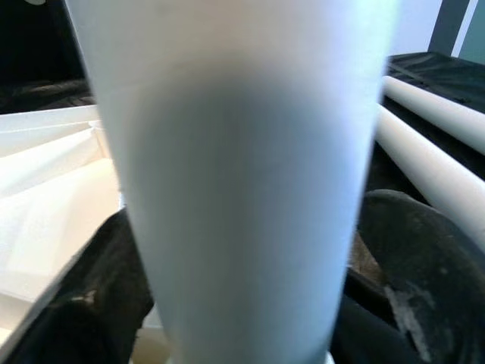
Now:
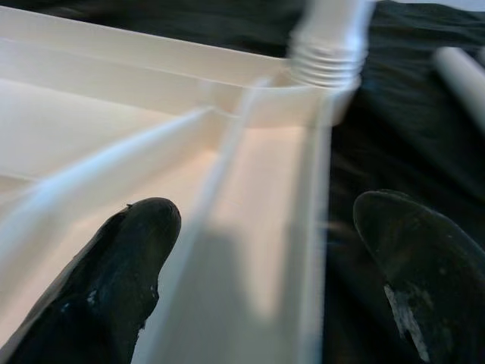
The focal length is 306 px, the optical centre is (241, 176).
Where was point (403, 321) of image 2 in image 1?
on the gripper
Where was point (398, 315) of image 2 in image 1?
on the gripper
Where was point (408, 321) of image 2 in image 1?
on the gripper
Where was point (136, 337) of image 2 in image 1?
on the gripper
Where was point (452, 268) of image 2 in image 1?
on the gripper
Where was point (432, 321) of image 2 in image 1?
on the gripper
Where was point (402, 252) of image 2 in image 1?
on the gripper
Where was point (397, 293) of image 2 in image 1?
on the gripper
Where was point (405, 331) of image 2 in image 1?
on the gripper
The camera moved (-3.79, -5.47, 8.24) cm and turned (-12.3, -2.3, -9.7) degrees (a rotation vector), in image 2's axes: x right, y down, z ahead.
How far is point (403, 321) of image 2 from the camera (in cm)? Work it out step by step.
Same point in image 1: it moves with the camera, so can't triangulate
Estimated depth ≈ 7.6 cm
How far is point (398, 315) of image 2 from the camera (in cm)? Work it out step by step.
Same point in image 1: it moves with the camera, so can't triangulate
Estimated depth ≈ 7.9 cm
